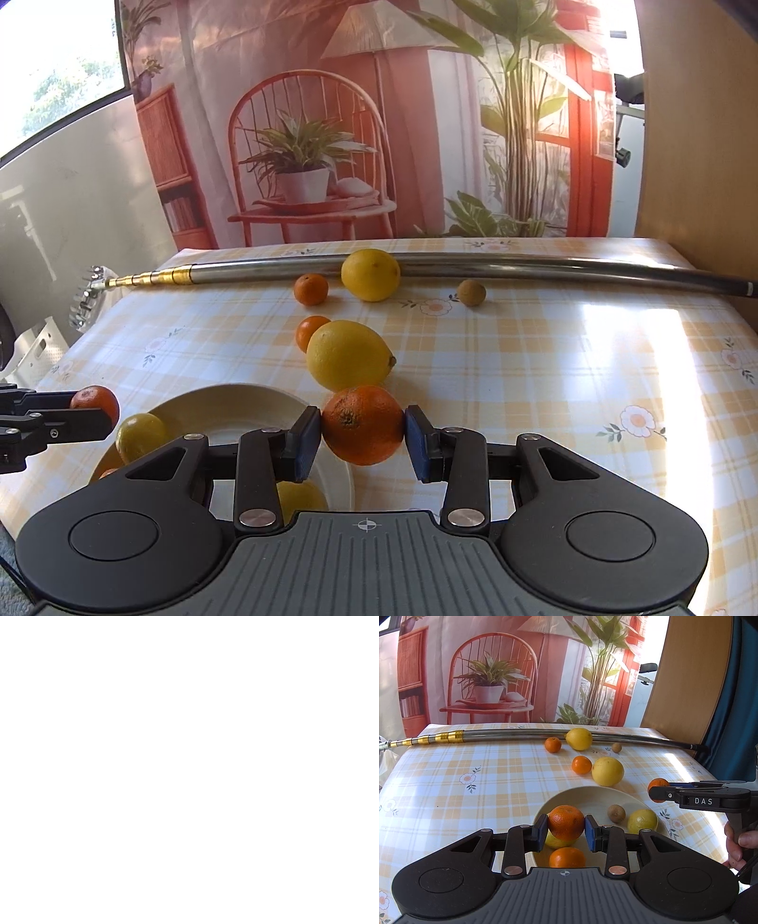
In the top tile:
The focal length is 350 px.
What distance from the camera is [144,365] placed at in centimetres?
34.2

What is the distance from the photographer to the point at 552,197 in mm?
637

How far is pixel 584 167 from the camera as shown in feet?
1.881

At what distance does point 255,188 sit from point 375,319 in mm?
677

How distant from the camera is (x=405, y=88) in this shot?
60.1cm

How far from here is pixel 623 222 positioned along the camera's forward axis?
638 millimetres

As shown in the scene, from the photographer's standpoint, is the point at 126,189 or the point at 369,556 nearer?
the point at 369,556

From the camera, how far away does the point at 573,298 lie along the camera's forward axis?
1.064ft

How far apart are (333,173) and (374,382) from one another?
659mm

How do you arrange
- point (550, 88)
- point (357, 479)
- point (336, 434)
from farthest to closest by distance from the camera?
point (550, 88)
point (357, 479)
point (336, 434)

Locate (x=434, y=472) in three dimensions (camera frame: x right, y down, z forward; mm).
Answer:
(20, 41, 95)

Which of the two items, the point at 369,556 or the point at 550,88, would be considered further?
the point at 550,88

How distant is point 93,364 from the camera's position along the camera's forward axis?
0.362 meters

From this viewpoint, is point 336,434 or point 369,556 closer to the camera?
point 369,556

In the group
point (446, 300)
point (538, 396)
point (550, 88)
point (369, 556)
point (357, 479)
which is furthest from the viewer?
point (550, 88)

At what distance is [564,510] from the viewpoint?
0.054m

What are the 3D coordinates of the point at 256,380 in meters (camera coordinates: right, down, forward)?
(-0.093, 0.043, 0.300)

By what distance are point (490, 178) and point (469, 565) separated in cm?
76.6

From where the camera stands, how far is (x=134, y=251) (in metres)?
1.156

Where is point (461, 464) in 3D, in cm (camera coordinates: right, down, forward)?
(2.3, 3.1, 7.8)

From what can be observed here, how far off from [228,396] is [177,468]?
0.611ft

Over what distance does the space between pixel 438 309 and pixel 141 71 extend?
1072mm

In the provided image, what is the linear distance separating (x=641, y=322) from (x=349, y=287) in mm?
309
